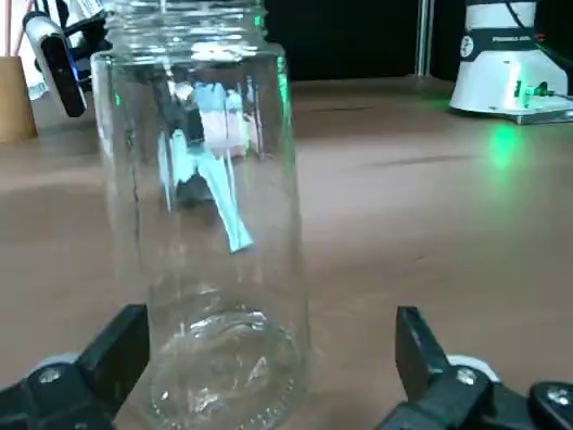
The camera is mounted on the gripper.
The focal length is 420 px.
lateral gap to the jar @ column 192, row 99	Left by 2.7 cm
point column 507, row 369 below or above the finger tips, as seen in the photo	Below
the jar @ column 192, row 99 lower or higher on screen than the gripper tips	Higher
